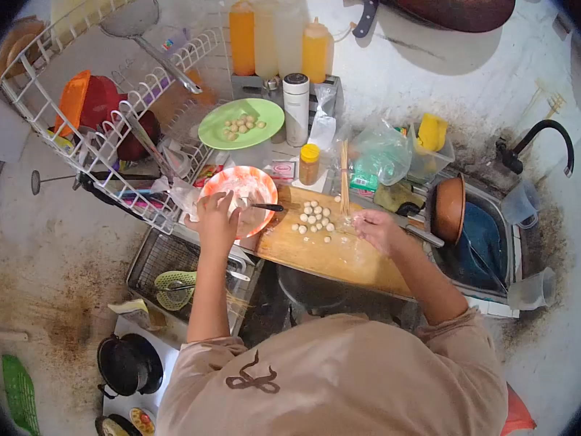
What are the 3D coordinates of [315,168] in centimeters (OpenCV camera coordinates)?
(6.2, -12.4, 54.6)

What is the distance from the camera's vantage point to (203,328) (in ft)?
1.120

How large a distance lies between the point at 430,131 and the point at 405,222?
0.820 ft

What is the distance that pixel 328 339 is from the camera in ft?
0.842

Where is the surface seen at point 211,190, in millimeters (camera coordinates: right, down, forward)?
(-191, -68, 517)

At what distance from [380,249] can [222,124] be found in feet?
1.470

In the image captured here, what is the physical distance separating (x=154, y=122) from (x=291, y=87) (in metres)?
0.408

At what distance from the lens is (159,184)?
16.50 inches

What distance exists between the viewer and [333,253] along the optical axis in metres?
0.493

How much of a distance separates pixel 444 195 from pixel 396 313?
4.293 ft

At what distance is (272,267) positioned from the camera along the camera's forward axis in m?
1.203

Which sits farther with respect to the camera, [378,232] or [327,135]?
[327,135]

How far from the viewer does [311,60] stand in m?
0.459

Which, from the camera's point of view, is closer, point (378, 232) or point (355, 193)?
point (378, 232)

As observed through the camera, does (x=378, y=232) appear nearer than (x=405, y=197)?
Yes

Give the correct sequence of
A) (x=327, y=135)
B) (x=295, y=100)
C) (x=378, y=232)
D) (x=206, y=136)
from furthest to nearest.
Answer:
(x=327, y=135) → (x=295, y=100) → (x=206, y=136) → (x=378, y=232)

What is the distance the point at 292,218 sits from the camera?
0.526 metres

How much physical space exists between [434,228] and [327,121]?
16.47 inches

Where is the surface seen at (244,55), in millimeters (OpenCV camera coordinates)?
(-122, -436, 470)

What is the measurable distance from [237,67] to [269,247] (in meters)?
0.499

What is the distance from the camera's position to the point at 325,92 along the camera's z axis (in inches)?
19.18

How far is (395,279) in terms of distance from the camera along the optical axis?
463mm

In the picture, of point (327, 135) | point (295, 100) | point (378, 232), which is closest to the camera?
point (378, 232)
